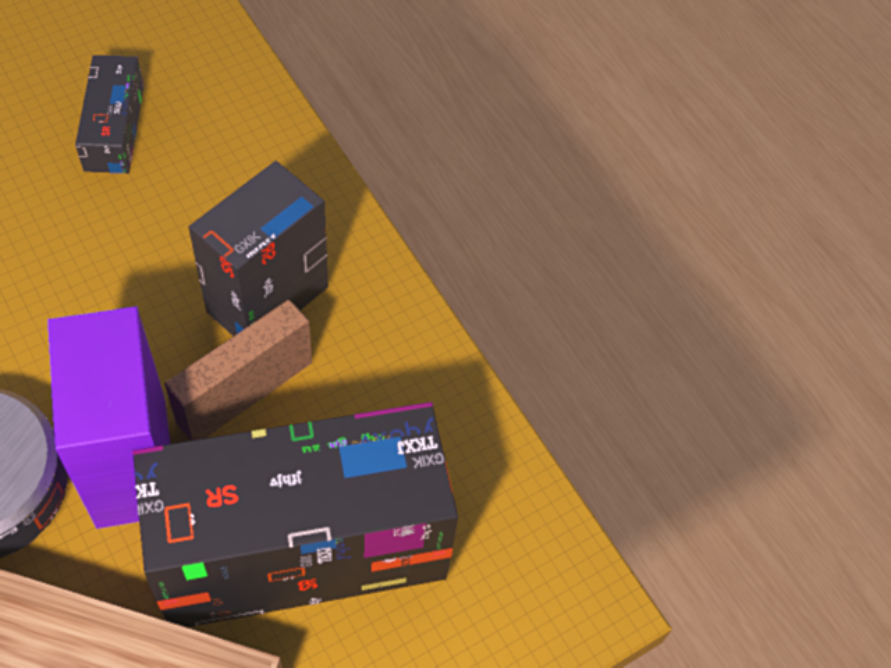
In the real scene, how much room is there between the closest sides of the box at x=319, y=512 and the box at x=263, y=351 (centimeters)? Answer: Approx. 3.8 cm
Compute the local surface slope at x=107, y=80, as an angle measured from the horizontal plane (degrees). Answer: Approx. 0°
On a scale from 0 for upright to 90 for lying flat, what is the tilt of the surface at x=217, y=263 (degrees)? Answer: Approx. 0°
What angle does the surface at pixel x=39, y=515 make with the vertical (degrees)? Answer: Approx. 1°
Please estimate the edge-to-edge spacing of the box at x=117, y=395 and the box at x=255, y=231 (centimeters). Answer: Approx. 5.2 cm
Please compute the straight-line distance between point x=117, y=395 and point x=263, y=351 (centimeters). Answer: Approx. 9.5 cm
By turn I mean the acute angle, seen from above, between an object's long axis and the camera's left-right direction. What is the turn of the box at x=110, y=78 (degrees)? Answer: Approx. 90°
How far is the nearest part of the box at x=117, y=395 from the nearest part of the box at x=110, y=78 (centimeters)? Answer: Approx. 15.5 cm
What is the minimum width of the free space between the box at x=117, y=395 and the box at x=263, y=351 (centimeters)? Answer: Approx. 0.4 cm
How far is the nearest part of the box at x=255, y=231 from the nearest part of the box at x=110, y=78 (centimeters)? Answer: Approx. 10.5 cm
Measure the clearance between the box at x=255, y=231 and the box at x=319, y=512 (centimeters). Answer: Approx. 9.0 cm
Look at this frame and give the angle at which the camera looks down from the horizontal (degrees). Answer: Approx. 60°
